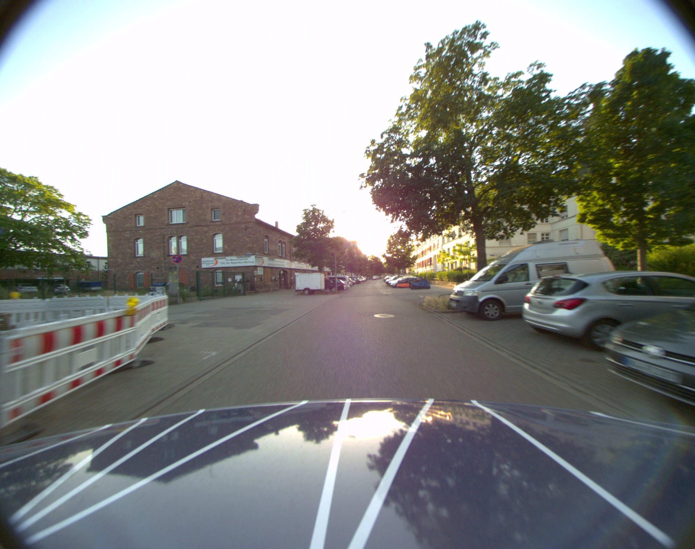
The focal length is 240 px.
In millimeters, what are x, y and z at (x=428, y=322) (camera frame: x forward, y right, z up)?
(8883, 2906, -1627)

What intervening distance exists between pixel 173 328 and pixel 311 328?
5119 mm

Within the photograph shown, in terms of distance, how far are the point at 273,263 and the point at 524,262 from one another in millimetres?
25331

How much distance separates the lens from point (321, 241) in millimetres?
22817

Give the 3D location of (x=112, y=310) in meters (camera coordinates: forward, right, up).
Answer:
(8.46, -8.19, -1.15)

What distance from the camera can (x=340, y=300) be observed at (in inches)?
696

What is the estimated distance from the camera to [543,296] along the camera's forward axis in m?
5.76

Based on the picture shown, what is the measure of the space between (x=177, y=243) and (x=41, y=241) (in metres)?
15.6

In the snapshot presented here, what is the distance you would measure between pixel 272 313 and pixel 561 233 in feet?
129

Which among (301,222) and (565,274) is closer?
(565,274)

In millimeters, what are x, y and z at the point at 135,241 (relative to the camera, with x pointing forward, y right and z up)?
(27073, -23719, 3983)

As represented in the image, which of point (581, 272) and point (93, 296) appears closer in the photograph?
point (581, 272)

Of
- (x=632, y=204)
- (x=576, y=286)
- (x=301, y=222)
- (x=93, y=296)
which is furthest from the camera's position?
(x=301, y=222)

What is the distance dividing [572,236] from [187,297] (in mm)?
42331

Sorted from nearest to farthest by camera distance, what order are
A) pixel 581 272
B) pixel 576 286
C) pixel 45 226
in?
pixel 576 286, pixel 581 272, pixel 45 226

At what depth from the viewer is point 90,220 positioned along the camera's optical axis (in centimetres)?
3281

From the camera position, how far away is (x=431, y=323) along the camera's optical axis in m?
8.61

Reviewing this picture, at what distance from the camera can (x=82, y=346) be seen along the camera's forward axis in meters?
3.49

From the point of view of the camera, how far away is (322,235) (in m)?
24.1

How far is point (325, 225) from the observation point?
2460cm

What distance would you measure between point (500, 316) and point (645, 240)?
968 centimetres

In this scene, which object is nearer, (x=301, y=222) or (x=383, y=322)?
(x=383, y=322)

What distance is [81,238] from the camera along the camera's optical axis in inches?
1240
